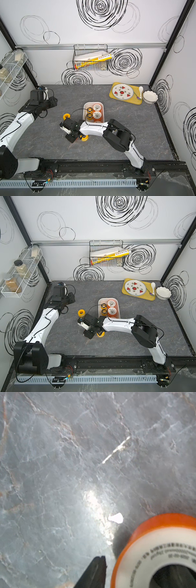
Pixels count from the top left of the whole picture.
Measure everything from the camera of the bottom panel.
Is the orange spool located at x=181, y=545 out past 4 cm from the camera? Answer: Yes.
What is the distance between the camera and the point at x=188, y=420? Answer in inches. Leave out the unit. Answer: 3
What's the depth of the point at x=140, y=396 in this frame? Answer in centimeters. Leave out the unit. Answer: 10
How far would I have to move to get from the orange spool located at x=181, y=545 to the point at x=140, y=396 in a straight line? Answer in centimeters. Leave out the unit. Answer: 9
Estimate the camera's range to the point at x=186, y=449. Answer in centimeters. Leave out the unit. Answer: 9
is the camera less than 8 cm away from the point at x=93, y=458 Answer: No.
